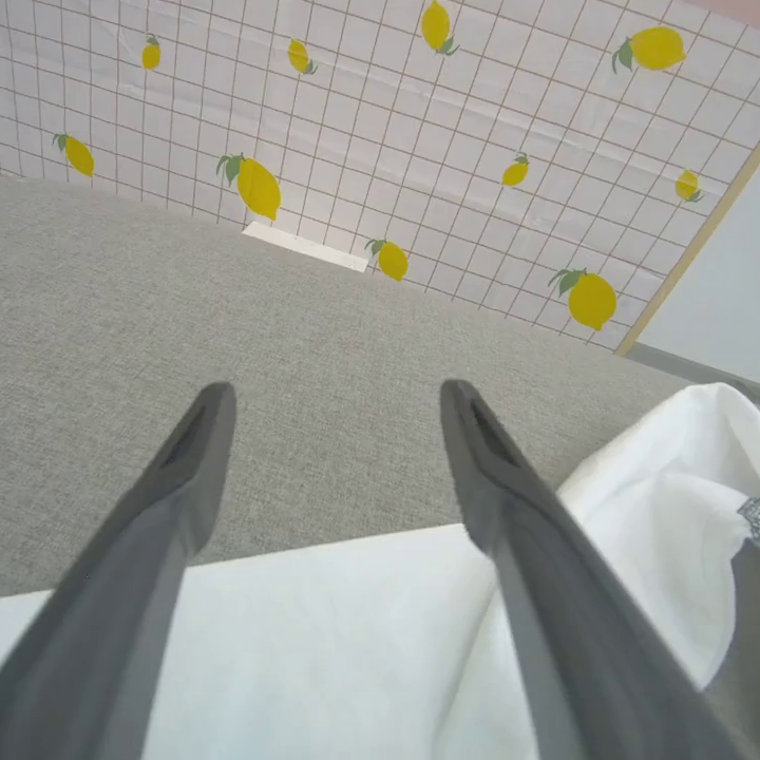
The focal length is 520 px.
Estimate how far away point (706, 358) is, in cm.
104.4
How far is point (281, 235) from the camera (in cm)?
90.9
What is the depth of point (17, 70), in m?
0.872
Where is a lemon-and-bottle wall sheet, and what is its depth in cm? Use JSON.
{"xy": [499, 144], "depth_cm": 76.1}
